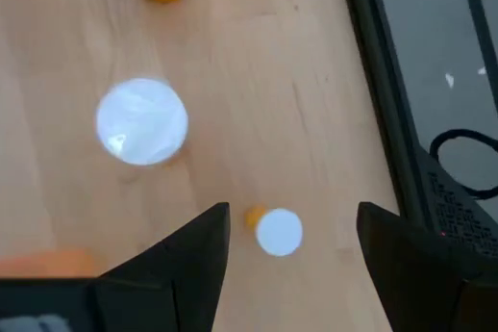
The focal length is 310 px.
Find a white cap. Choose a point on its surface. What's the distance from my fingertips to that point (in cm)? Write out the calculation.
Where the fingertips would meet: at (293, 213), depth: about 10.9 cm
White cap: at (142, 119), depth: about 15.7 cm
Forward = object depth - fingertip depth = 15.7 - 10.9 = 4.8 cm
Right of the fingertips: about -7.1 cm
Down from the fingertips: about -3.9 cm
Distance = sqrt(forward^2 + right^2 + down^2) = sqrt(4.8^2 + (-7.1)^2 + (-3.9)^2) = 9.4 cm
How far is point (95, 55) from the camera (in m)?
0.22
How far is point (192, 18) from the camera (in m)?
0.23
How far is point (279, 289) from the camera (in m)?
0.23
